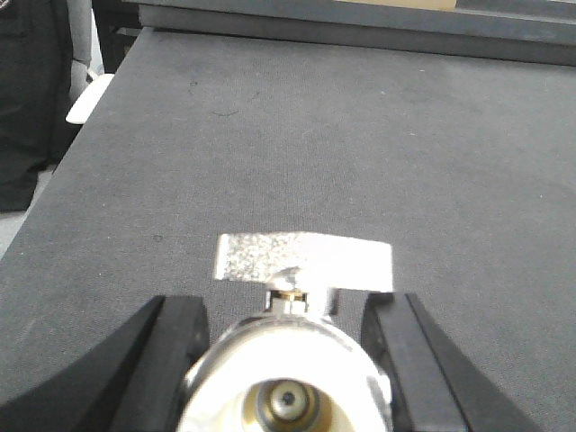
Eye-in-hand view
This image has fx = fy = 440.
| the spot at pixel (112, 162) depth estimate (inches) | 21 |
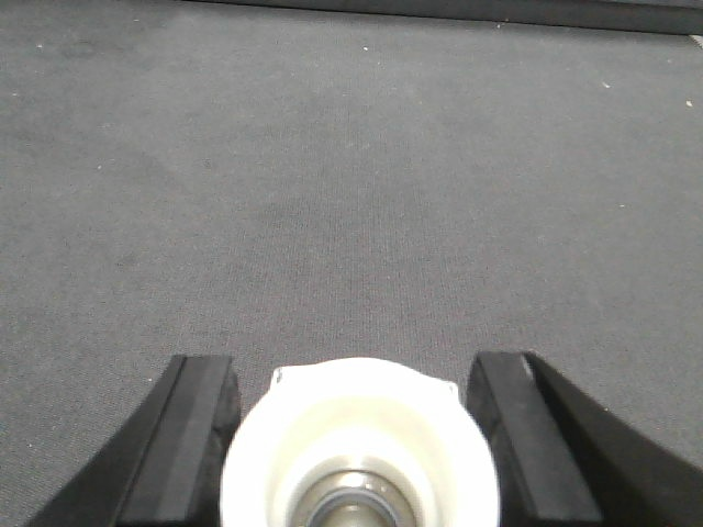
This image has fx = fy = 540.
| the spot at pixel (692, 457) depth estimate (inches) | 13 |
